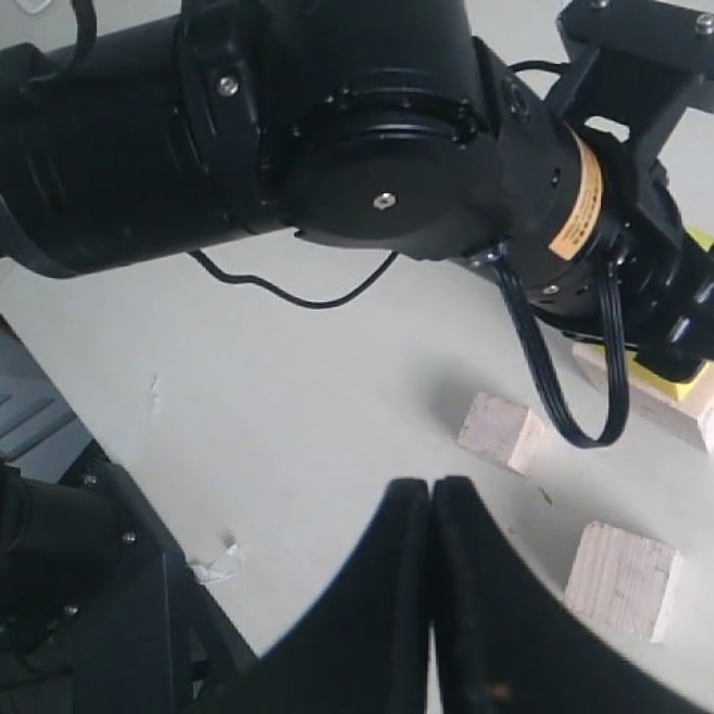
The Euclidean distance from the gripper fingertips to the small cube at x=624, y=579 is 32 cm.
